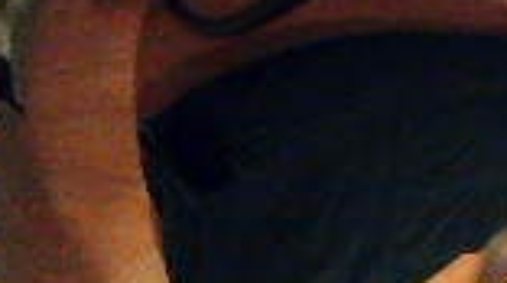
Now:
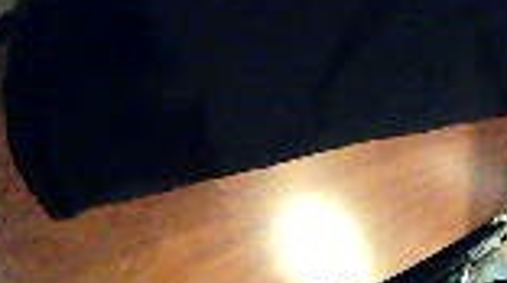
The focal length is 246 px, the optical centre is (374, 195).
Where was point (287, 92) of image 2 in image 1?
[430, 264]
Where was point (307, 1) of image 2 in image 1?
[447, 234]
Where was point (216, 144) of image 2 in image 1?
[404, 282]
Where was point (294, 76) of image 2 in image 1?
[434, 259]
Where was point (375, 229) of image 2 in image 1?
out of view
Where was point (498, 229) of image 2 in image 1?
out of view
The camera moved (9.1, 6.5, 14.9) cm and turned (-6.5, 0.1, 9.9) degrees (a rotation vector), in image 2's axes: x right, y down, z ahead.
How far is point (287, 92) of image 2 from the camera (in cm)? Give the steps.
Same point in image 1: (430, 264)
Lens distortion: too large to triangulate
Depth ~ 7.9 cm
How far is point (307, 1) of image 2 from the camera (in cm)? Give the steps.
Same point in image 1: (447, 234)
Lens distortion: too large to triangulate
Depth ~ 6.8 cm
